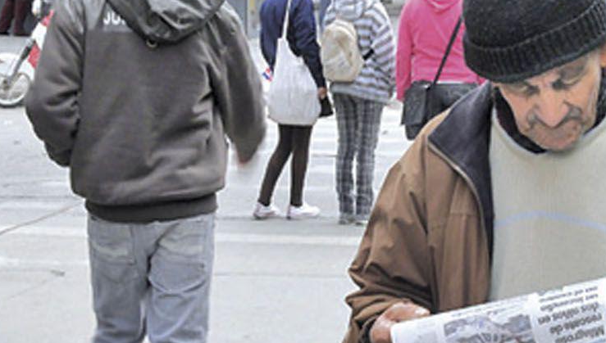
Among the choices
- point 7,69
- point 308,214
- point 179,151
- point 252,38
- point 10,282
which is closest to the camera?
point 179,151

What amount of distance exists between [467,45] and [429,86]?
20.7 ft

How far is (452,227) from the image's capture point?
2.73m

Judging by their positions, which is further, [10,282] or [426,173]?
[10,282]

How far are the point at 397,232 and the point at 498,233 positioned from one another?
183 millimetres

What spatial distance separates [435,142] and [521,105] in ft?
0.68

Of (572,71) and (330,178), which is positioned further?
(330,178)

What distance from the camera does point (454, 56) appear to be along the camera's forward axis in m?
8.94

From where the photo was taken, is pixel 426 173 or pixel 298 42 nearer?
pixel 426 173

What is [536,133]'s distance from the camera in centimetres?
264

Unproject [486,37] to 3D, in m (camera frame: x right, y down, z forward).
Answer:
(0.30, -0.22, 2.61)

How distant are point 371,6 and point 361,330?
23.9 feet

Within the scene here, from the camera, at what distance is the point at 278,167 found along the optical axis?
10.5m

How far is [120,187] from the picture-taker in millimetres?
4653

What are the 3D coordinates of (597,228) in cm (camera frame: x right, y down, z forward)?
(50, 10, 266)

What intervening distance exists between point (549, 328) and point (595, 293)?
3.7 inches

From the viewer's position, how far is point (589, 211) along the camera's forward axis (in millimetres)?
2658

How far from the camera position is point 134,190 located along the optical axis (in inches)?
183

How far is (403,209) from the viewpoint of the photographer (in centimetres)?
279

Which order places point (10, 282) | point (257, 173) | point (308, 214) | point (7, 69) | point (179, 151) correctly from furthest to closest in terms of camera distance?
point (7, 69) → point (257, 173) → point (308, 214) → point (10, 282) → point (179, 151)

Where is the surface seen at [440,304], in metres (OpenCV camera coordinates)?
(0.24, 0.23, 2.79)

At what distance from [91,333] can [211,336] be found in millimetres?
567

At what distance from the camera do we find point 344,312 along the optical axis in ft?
25.5
